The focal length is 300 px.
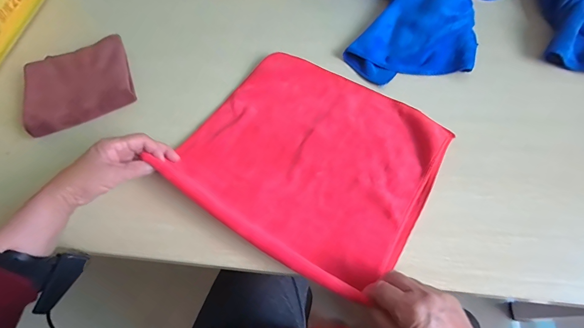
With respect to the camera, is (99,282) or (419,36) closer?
(419,36)

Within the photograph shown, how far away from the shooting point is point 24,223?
1.066 feet

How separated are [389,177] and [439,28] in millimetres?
285

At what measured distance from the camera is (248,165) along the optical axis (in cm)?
43.4

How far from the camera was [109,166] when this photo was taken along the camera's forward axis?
0.364 meters

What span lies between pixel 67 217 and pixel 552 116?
0.660 metres

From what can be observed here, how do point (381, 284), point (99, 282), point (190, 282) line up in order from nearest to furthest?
point (381, 284) < point (99, 282) < point (190, 282)

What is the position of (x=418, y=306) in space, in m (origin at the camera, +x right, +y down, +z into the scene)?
(0.112, 0.125, 0.266)

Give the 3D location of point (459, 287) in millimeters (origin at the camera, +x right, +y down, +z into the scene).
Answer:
(191, 141, 345)

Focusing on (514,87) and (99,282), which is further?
(99,282)

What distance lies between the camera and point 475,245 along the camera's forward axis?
367 millimetres

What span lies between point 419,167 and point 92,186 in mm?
413

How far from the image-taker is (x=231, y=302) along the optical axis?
1.693 ft

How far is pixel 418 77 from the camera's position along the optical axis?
19.65 inches

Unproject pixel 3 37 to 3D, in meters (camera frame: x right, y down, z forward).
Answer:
(-0.592, -0.259, 0.619)

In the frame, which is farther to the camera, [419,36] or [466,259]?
[419,36]

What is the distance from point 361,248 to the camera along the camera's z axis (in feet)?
1.201

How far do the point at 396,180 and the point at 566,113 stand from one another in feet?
0.928

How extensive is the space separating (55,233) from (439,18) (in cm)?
63.4

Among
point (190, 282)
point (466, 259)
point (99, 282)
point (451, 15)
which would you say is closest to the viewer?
point (466, 259)

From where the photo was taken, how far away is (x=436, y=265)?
1.198ft

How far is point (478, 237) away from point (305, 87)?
0.324 m

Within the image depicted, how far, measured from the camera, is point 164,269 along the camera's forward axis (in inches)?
26.19
